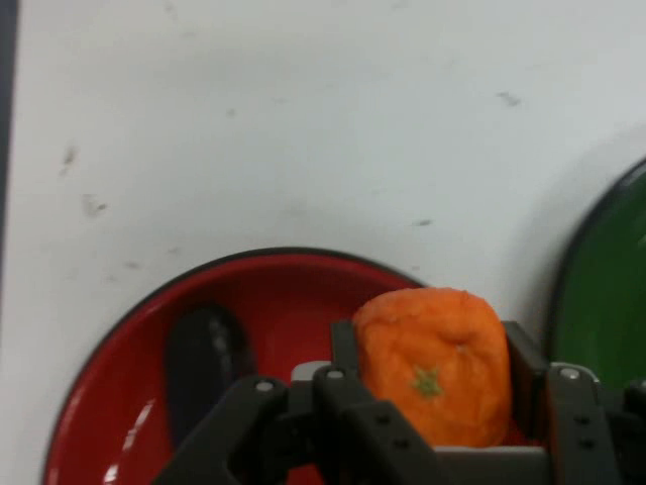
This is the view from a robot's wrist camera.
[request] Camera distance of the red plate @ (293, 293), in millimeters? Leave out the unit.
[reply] 304
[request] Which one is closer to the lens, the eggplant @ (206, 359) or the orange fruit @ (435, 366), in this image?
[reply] orange fruit
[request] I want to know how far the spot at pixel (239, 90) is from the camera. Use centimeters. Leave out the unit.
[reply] 35.2
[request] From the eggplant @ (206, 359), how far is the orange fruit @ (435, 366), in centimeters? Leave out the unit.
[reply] 14.7
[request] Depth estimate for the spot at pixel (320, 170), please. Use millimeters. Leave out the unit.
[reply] 333
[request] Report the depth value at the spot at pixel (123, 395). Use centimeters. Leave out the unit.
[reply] 31.0
